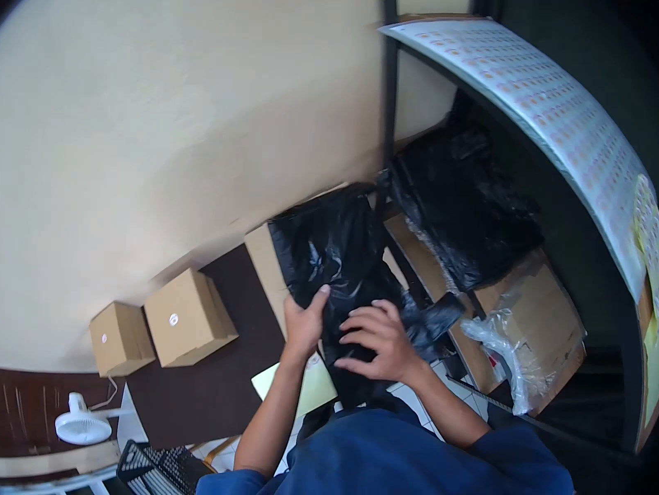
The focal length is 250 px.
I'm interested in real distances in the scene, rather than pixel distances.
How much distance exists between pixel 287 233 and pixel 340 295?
0.466ft

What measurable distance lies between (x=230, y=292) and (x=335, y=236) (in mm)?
477

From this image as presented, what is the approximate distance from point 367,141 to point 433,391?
23.26 inches

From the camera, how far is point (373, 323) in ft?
1.232

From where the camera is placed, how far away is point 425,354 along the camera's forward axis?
448 millimetres

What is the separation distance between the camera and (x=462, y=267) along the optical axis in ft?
1.806

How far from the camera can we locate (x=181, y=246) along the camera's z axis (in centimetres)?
61.3

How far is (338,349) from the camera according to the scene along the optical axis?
39.4cm

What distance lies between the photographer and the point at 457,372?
40.89 inches

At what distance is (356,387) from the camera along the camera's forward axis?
1.333ft

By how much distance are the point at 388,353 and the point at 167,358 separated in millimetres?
549

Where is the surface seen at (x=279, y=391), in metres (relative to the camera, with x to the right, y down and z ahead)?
(-0.074, 0.217, 0.334)

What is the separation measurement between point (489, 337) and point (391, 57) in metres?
0.620

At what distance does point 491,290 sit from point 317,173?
56.1cm

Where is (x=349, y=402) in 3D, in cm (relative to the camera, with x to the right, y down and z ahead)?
(4.2, 27.8, 39.7)

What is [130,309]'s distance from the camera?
67.9 cm

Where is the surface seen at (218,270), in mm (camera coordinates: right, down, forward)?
(-354, 72, 752)

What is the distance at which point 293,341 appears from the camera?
35.2cm
